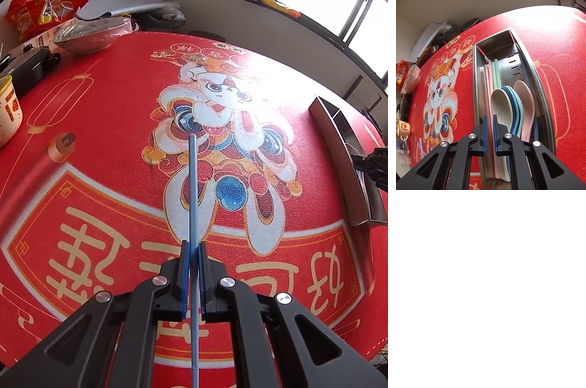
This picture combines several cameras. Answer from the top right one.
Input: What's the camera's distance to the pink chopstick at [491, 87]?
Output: 16.8 cm
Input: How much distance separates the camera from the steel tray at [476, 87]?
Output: 13.6 cm
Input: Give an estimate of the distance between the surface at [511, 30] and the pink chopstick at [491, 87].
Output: 12.7 cm
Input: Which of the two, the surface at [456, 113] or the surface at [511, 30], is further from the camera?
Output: the surface at [456, 113]
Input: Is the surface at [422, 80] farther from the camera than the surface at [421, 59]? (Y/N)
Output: N
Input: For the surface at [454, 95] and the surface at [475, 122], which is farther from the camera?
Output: the surface at [454, 95]
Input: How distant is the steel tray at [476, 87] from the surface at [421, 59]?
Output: 80.6 cm
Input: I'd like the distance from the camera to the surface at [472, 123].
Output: 16.6 cm
